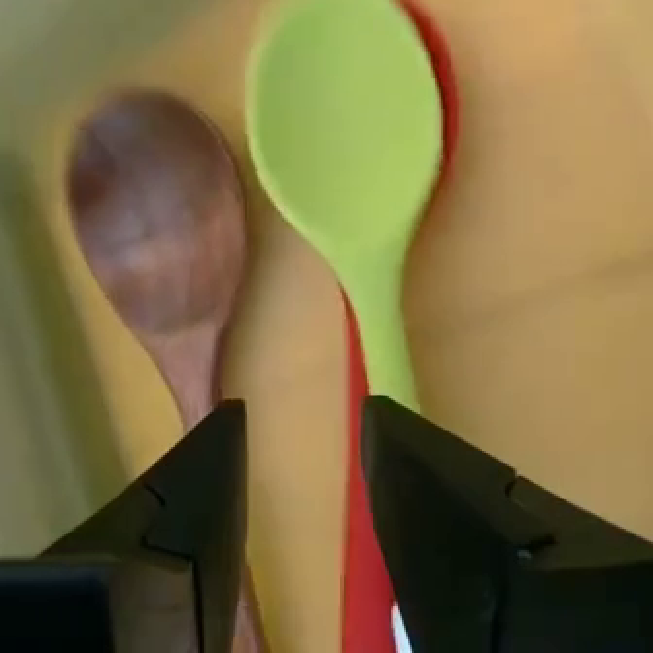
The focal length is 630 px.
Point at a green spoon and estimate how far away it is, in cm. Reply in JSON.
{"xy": [350, 138], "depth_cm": 15.4}
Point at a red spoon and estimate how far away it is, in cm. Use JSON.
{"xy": [352, 374], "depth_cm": 16.9}
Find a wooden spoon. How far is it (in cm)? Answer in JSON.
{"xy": [166, 226], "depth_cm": 18.4}
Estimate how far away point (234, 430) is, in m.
0.091
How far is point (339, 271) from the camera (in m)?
0.153
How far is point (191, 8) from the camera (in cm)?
18.6
